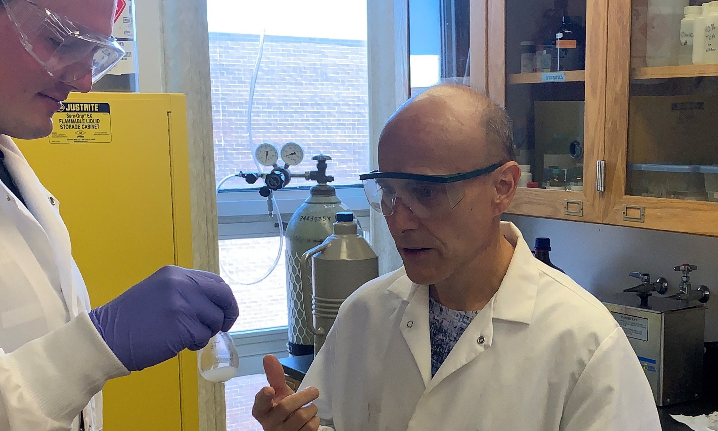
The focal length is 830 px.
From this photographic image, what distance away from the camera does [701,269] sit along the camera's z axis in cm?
236

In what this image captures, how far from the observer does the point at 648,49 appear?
211 cm

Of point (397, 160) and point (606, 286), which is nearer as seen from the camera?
point (397, 160)

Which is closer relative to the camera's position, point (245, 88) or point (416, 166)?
point (416, 166)

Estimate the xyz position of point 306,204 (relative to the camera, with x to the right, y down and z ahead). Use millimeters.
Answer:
(-181, -37, 2970)

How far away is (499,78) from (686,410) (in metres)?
1.10

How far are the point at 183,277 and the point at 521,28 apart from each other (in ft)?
5.13

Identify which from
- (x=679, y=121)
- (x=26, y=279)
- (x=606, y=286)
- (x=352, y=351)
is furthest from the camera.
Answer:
(x=606, y=286)

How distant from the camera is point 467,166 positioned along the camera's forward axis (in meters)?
1.35

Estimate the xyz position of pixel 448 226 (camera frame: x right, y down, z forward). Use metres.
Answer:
(0.15, 0.02, 1.35)

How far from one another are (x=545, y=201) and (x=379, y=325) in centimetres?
101

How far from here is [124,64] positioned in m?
2.40

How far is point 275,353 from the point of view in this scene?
323 cm

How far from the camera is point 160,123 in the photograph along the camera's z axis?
2224 mm

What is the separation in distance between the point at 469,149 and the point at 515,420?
45 cm

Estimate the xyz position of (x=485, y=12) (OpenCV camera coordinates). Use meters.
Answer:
(0.38, -0.61, 2.51)

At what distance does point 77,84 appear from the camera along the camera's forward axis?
1.27 metres

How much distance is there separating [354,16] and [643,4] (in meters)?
1.41

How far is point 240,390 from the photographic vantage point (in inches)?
125

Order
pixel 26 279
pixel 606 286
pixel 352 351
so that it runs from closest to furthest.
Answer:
pixel 26 279, pixel 352 351, pixel 606 286

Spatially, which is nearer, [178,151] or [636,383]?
[636,383]

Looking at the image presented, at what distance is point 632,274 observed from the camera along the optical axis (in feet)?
7.99

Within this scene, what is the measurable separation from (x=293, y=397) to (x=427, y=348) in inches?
9.6
